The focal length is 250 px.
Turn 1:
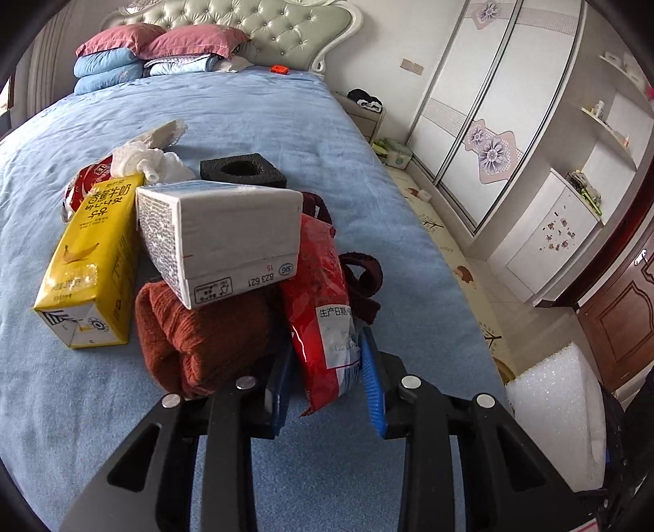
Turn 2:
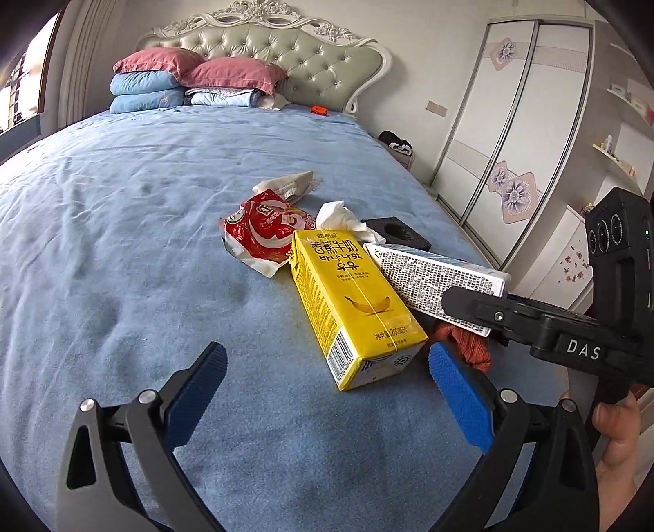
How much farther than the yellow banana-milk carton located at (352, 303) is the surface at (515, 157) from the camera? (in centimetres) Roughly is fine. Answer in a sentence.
The surface at (515, 157) is farther from the camera than the yellow banana-milk carton located at (352, 303) by 103 centimeters.
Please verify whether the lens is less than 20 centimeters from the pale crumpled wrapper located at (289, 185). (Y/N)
N
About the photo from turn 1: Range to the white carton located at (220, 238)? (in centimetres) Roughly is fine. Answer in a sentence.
The distance between the lens and the white carton located at (220, 238) is 8 centimeters.
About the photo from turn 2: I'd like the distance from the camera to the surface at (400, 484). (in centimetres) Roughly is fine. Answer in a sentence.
The camera sees the surface at (400, 484) at a depth of 10 centimeters.
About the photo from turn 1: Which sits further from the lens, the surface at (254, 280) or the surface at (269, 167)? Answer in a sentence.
Depth comparison of the surface at (269, 167) and the surface at (254, 280): the farther is the surface at (269, 167).
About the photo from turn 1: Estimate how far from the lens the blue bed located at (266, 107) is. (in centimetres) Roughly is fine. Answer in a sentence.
Measured from the camera, the blue bed located at (266, 107) is 47 centimeters away.
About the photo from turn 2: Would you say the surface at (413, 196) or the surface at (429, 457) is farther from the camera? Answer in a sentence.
Ranking the surface at (413, 196) and the surface at (429, 457) by depth, the farther comes out as the surface at (413, 196).
